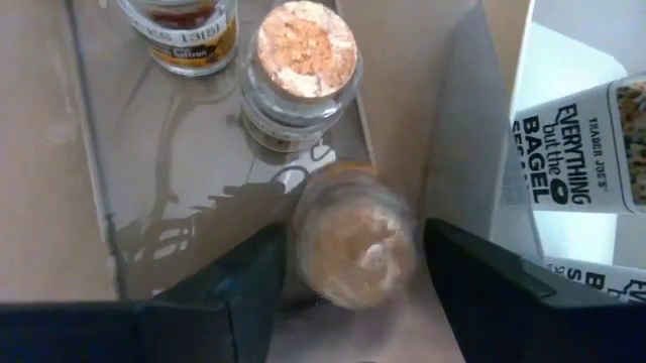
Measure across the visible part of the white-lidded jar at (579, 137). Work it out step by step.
Actual size ≈ 4.0 cm
Edge pixels: (579, 93), (579, 211)
Size in pixels = 211 - 93 = 118 px
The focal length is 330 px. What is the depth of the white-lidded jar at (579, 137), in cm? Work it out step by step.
Depth = focal length × actual size / size in pixels = 330 × 4.0 / 118 = 11.2 cm
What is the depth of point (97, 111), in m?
0.137
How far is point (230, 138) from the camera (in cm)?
14.7
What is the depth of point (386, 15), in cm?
16.7
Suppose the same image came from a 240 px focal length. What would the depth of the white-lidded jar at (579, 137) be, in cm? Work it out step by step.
Depth = focal length × actual size / size in pixels = 240 × 4.0 / 118 = 8.1 cm
